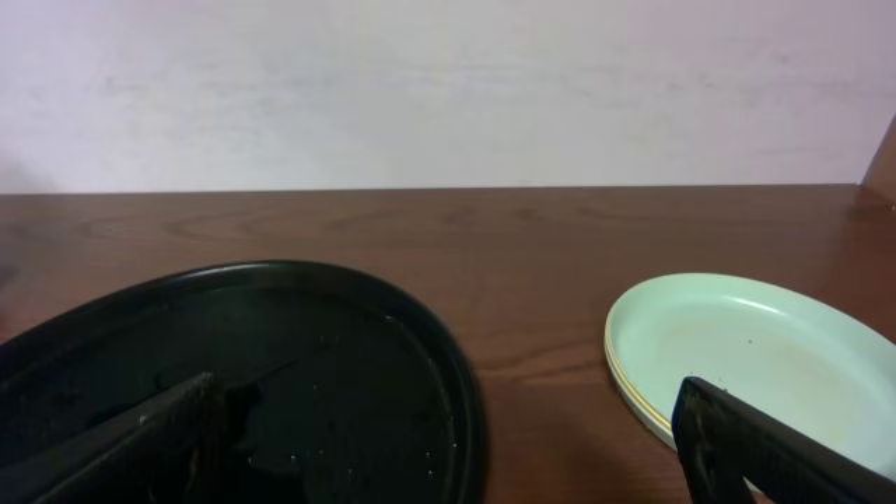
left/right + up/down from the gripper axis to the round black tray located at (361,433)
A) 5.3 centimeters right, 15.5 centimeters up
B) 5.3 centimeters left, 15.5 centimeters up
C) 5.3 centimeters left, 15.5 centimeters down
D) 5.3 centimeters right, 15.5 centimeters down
C
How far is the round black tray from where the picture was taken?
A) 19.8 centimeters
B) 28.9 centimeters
B
